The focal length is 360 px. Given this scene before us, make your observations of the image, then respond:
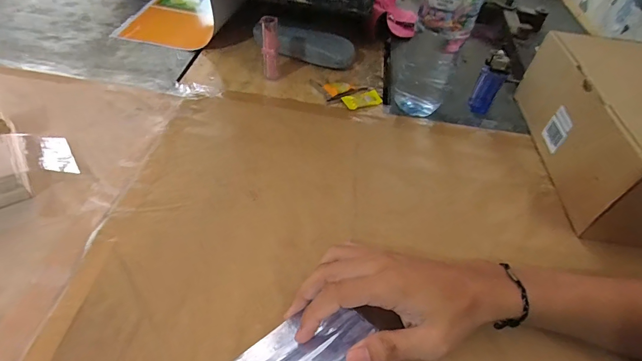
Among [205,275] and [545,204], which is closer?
[205,275]

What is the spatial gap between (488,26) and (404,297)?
0.617m

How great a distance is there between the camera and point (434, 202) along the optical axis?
14.96 inches

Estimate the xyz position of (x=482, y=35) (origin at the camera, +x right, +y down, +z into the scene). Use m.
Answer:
(0.302, -0.271, 0.667)

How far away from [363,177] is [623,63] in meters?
0.380

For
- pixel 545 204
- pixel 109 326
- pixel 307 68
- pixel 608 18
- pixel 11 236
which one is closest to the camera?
pixel 109 326

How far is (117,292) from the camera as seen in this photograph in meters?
0.289

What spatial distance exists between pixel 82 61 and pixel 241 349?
46.1 cm

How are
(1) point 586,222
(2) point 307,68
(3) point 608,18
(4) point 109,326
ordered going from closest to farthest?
(4) point 109,326, (1) point 586,222, (2) point 307,68, (3) point 608,18

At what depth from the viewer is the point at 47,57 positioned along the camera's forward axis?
501 mm

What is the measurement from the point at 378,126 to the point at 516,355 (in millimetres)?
286

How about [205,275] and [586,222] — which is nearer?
[205,275]

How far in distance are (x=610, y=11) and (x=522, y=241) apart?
158.4 centimetres

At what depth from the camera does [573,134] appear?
15.47 inches

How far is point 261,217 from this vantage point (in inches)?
13.70

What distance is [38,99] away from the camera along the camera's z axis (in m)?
0.425

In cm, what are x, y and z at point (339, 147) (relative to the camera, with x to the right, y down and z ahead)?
(2.2, -3.9, 42.2)

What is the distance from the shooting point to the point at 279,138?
414mm

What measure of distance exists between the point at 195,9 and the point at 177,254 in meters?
0.515

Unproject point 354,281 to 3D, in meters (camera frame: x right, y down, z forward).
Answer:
(0.024, 0.072, 0.255)

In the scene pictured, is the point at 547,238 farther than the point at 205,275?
Yes

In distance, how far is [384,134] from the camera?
0.451m

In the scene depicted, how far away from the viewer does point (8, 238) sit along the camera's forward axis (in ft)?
1.018
